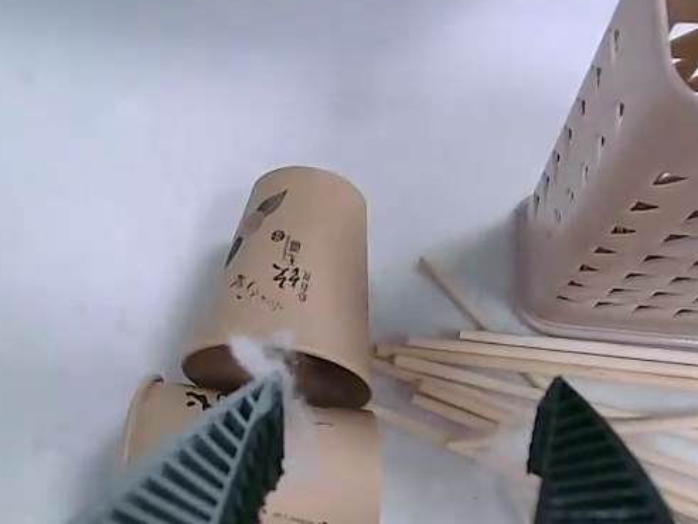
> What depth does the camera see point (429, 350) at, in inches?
around 11.2in
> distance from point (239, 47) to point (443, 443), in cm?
around 24.4cm
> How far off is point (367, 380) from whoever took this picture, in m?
around 0.232m
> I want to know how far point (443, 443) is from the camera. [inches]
around 10.7in
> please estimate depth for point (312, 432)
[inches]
around 8.6in
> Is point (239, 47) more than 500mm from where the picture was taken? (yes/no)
no
